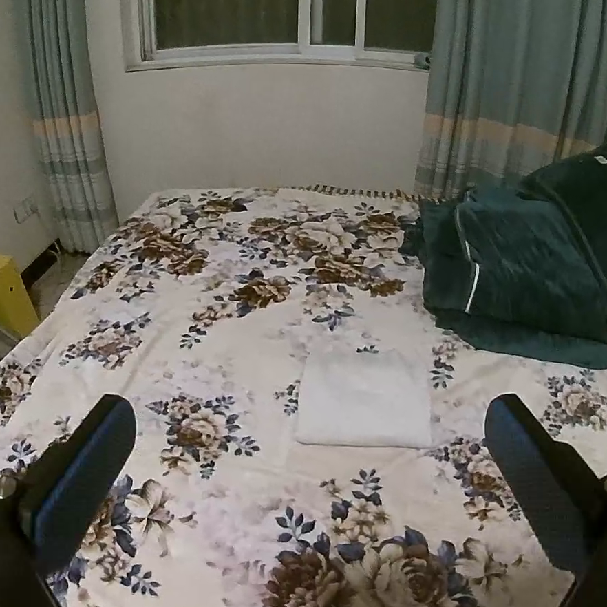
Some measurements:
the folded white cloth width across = 263 mm
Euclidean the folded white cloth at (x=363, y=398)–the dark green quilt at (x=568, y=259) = 628 mm
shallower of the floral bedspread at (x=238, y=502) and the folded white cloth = the floral bedspread
